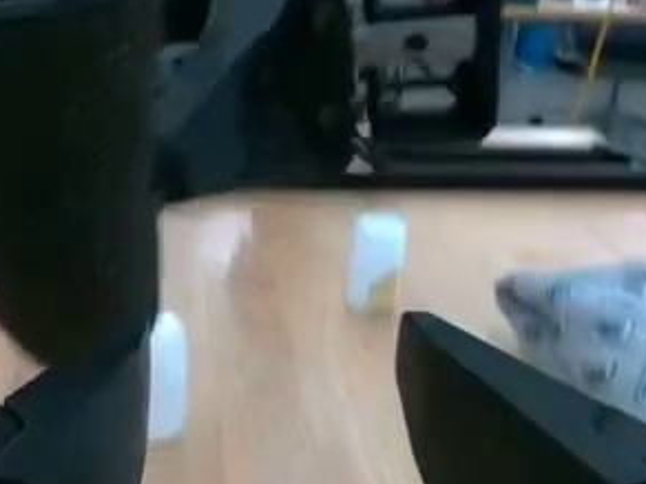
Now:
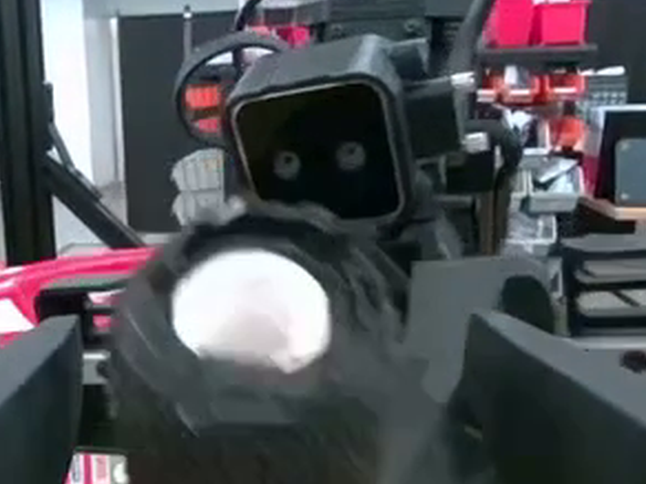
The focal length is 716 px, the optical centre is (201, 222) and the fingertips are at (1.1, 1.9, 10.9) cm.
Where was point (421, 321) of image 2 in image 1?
[221, 5]
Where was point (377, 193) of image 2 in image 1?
out of view
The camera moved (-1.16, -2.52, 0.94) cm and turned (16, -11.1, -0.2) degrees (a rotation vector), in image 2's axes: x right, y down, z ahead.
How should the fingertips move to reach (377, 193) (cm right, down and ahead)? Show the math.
Same point in image 1: out of view, so can't triangulate
Estimated depth ≈ 18.4 cm
Right of the camera = (x - centre x) * depth / focal length = (377 - 201) * 18.4 / 716 = 4.5 cm
Down from the camera = (y - centre y) * depth / focal length = (193 - 222) * 18.4 / 716 = -0.7 cm
From the fingertips = (right, down, depth) - fingertips = (4.5, -0.7, 18.4) - (1.1, 1.9, 10.9) = (3.4, -2.6, 7.5) cm
Is that point where the fingertips would close? no
